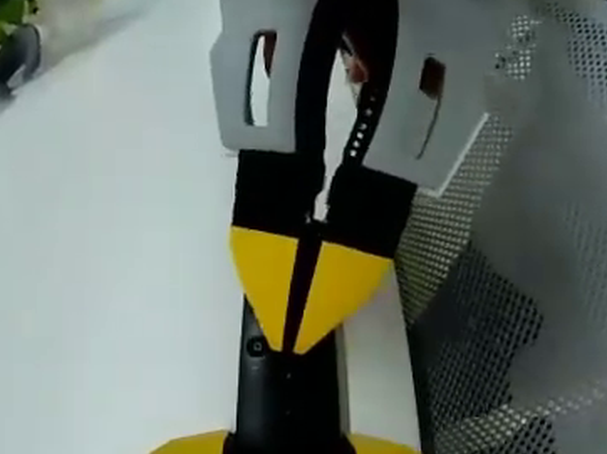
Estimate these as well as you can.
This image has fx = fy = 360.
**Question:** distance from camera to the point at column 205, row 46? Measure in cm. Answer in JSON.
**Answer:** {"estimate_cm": 37.3}

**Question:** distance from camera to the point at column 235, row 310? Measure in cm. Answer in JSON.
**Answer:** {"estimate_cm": 15.7}

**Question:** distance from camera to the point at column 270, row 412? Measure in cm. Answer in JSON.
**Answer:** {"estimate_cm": 11.3}

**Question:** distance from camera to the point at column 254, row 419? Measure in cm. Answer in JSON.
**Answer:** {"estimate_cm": 11.3}

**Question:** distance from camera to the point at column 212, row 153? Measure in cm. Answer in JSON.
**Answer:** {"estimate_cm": 23.1}

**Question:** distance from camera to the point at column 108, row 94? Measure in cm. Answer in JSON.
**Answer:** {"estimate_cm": 30.4}

